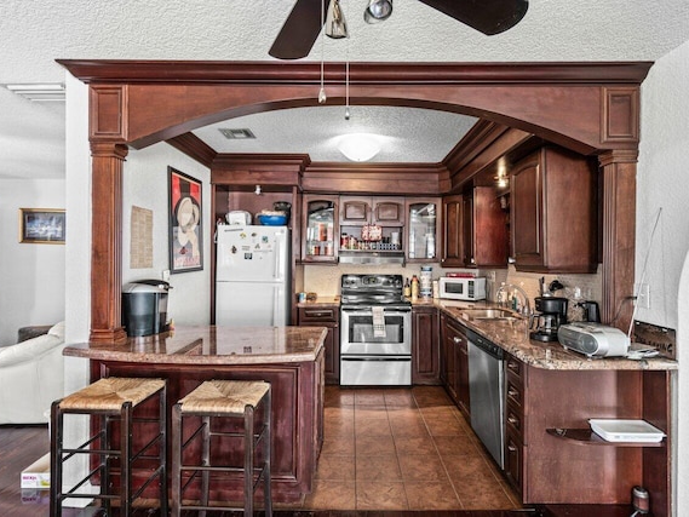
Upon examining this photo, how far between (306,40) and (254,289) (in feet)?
9.92

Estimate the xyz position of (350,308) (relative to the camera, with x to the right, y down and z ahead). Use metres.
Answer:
(0.07, 0.53, 4.50)

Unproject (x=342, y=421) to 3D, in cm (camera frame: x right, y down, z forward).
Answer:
(-2, 140, 358)

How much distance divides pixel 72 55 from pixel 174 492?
2.24 meters

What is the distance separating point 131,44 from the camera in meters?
2.09

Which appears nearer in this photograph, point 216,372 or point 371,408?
point 216,372

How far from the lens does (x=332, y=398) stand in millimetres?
4173

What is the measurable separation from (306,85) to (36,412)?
11.0 ft

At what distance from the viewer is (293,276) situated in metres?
4.60

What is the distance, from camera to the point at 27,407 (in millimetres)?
3423

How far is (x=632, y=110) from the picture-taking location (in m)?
2.30

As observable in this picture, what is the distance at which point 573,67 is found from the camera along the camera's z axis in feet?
7.31

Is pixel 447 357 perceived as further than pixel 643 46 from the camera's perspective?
Yes

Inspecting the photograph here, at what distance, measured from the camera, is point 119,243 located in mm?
2455

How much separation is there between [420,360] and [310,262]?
166cm

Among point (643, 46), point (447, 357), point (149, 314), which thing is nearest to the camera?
point (643, 46)

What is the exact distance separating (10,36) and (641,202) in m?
3.31

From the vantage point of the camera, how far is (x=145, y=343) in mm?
2463

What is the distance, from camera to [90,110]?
7.90 ft

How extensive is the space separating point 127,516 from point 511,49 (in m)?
2.88

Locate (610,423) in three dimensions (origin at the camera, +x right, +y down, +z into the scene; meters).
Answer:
(1.42, 0.88, 2.22)

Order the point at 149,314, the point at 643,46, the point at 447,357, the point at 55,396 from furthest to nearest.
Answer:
the point at 447,357
the point at 55,396
the point at 149,314
the point at 643,46

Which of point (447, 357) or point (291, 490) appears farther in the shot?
point (447, 357)
